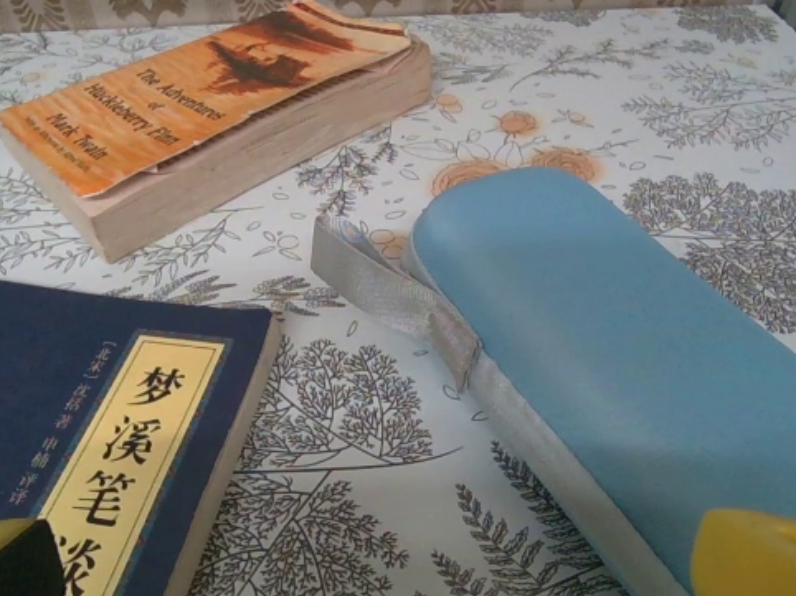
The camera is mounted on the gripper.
With the camera turning leftward, would whatever is at the centre of the current view leave the shot later or earlier than the orange book seen at <215, 86>?
Answer:
earlier
If x were measured rightward from the left edge, which of the light blue pencil case seen at <644, 350> and the image centre would have the higher x, the centre or the object?
Answer:
the object
